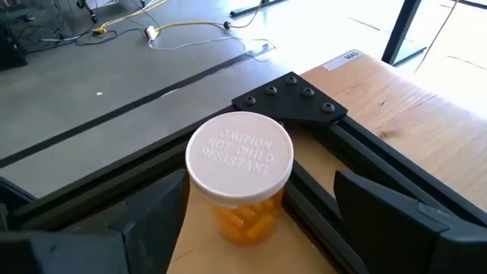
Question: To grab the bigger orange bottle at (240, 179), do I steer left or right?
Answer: left

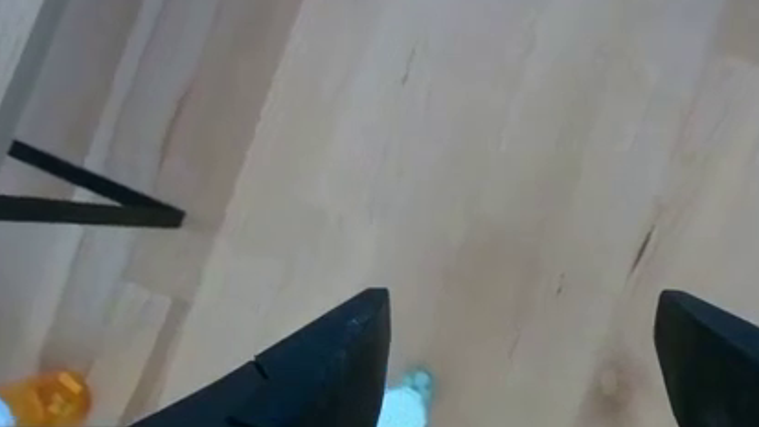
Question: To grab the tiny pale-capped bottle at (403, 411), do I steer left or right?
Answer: left

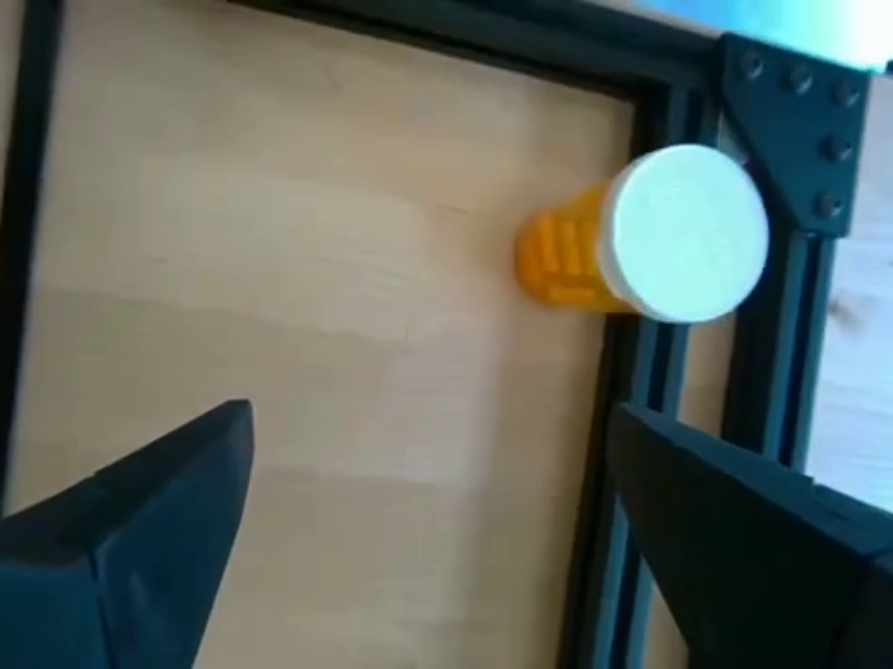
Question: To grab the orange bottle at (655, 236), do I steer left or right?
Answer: right

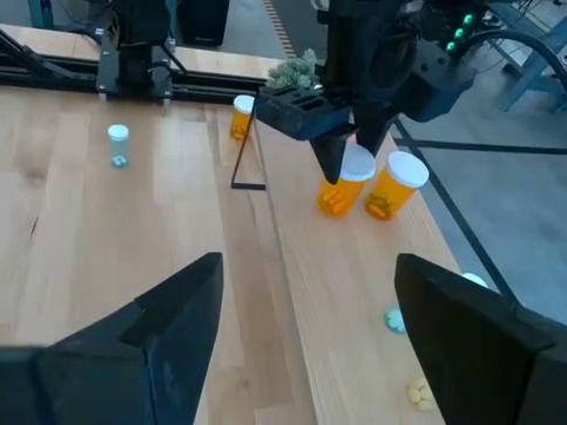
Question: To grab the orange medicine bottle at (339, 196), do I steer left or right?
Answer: right

